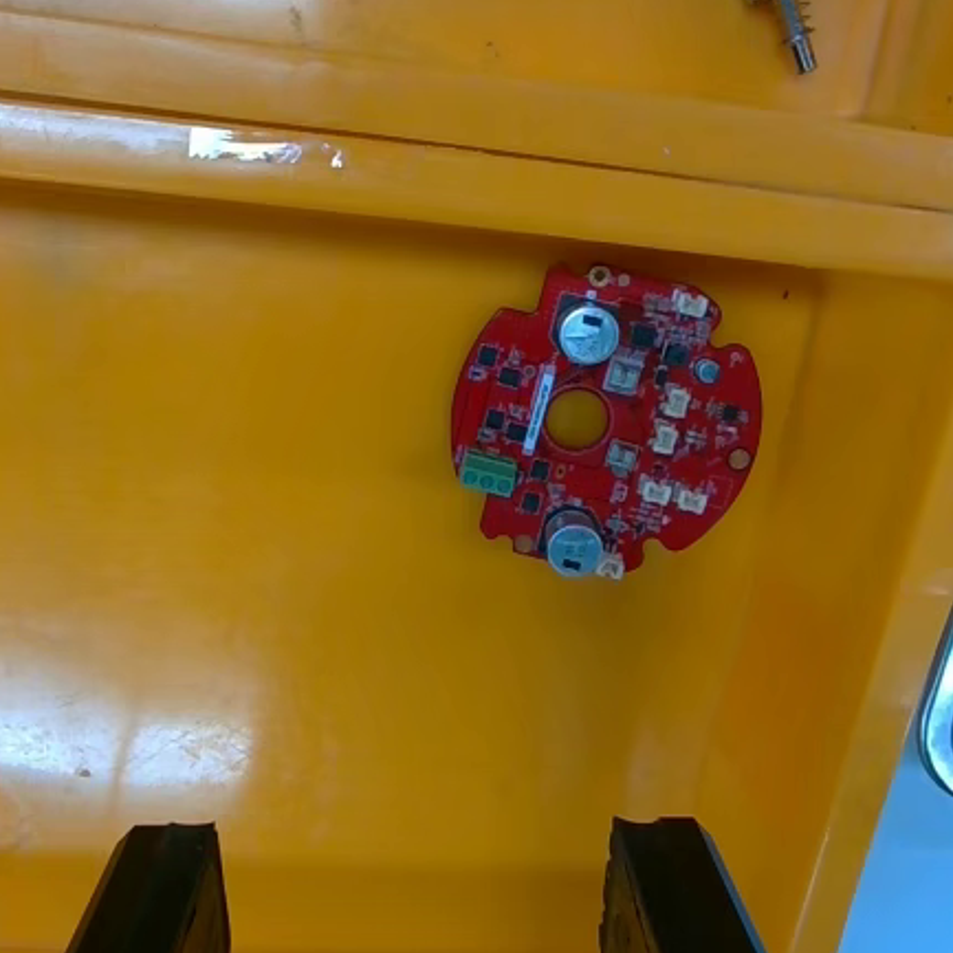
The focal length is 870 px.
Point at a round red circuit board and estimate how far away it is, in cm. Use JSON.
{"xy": [683, 430], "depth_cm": 25.5}
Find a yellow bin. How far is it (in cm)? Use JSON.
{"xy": [216, 166], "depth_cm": 17.5}
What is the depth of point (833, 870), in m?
0.244
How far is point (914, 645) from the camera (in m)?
0.222
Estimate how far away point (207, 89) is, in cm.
17.1
